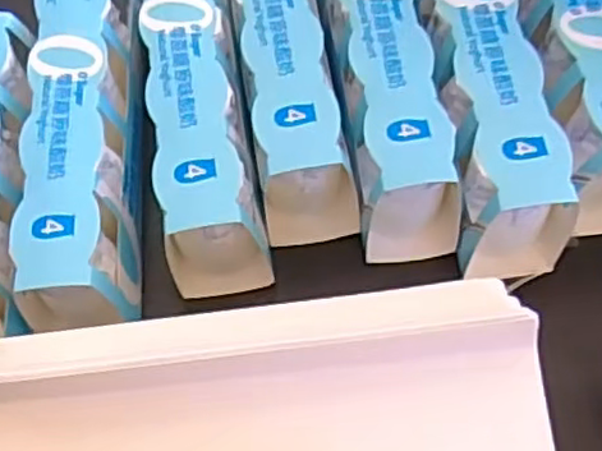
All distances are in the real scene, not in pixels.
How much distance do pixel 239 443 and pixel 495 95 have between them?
27.1cm

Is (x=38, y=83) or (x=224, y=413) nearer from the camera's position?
(x=224, y=413)

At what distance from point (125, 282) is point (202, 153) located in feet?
0.320

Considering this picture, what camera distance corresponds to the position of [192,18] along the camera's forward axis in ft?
1.775

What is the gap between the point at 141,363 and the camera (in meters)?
0.384

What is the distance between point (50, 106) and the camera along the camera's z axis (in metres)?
0.508

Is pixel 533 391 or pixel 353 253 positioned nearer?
pixel 533 391

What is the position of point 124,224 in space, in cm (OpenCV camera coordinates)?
(-11.6, -0.1, 51.9)

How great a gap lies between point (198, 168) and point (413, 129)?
0.133m

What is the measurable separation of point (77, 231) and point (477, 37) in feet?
0.933

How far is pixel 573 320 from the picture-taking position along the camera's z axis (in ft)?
1.776

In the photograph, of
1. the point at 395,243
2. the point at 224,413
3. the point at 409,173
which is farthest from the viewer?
the point at 395,243

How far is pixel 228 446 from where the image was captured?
379 mm

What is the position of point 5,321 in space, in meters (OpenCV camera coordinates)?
(-0.180, 0.058, 0.476)

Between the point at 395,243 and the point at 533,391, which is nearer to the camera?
the point at 533,391

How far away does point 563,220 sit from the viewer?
51.8 centimetres

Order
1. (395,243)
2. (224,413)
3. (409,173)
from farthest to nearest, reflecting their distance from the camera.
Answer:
(395,243), (409,173), (224,413)

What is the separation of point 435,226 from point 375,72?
11.4 cm

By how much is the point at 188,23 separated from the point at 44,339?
0.241 m

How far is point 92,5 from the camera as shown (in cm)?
55.1

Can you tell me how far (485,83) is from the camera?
51.6 cm

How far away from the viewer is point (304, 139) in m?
0.492

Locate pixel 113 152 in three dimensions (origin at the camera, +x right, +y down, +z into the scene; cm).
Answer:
(-12.4, -4.8, 52.0)
